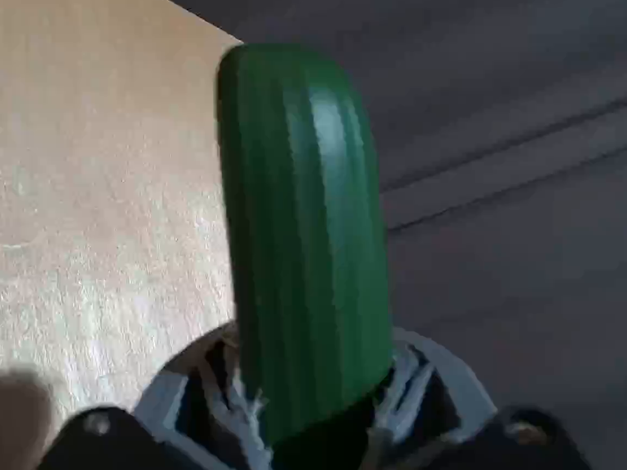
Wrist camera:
the green handle seen at (299, 164) end-to-end length: 7 cm.
width across the green handle seen at (299, 164): 3 cm.
